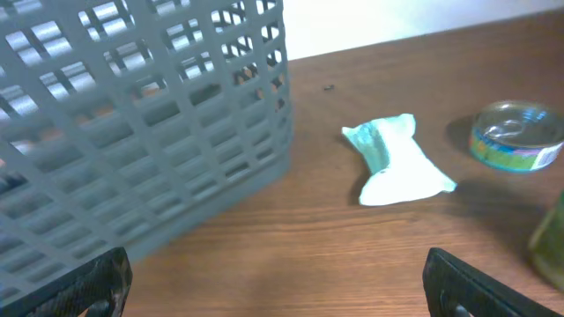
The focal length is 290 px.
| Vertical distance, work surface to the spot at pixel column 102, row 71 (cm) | 19.1 |
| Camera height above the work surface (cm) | 24.1 |
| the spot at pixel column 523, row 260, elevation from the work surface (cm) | 0.0 |
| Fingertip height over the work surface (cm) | 15.4 |
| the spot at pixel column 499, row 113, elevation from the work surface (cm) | 3.2 |
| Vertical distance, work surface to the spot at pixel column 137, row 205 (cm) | 7.2 |
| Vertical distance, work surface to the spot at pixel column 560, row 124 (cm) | 3.4 |
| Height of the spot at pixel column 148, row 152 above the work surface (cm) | 11.9 |
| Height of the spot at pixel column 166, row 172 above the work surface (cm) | 9.2 |
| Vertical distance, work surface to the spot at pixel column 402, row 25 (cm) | 2.5 |
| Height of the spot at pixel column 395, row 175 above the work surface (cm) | 3.7 |
